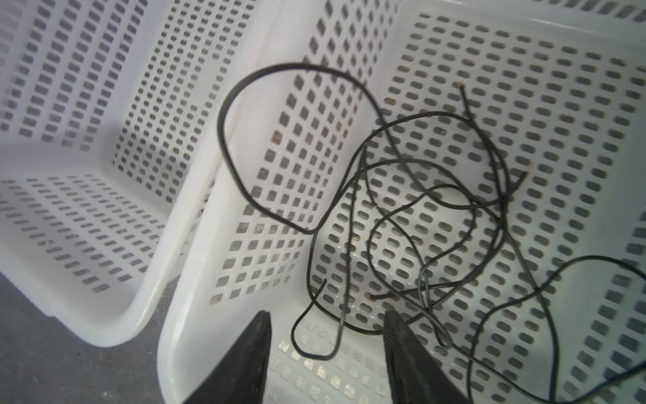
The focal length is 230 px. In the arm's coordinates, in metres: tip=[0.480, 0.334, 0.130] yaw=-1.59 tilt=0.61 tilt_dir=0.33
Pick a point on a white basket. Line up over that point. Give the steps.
White basket: pixel (548, 65)
Where the gripper would land: (352, 268)
Offset right in the image ≈ 0.154 m
Offset up in the image ≈ 0.149 m
Image right, in the arm's axes = (cos(yaw), sin(yaw)) = (cos(-1.59), sin(-1.59)) = (-0.019, -1.000)
Image up, in the arm's axes = (-sin(yaw), cos(yaw)) = (1.000, -0.019)
Move = offset right · image right + offset up · image up = 0.154 · (-0.019, -1.000) + 0.149 · (1.000, -0.019) = (0.146, -0.157) m
New position = tip + move = (0.480, 0.334) + (0.146, -0.157) = (0.626, 0.177) m
Distance to move = √(0.146² + (-0.157)²) = 0.214 m
Lined up before the move (within 0.02 m)? 0.214 ≥ 0.02, so no
